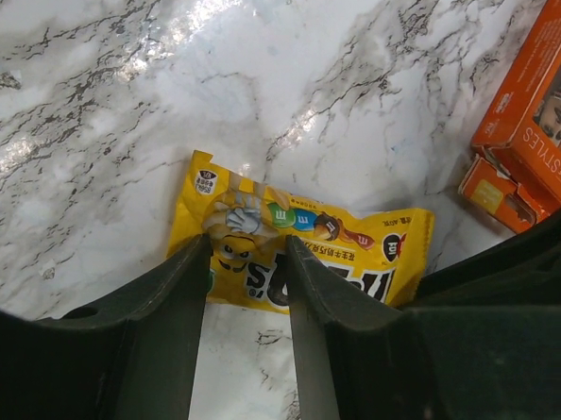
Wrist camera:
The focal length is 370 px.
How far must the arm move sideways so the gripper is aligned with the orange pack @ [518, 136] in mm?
right by 142 mm
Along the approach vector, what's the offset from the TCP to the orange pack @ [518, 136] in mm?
68 mm
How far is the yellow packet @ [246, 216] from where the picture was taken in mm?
145 mm
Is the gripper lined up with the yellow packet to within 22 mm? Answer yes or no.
yes
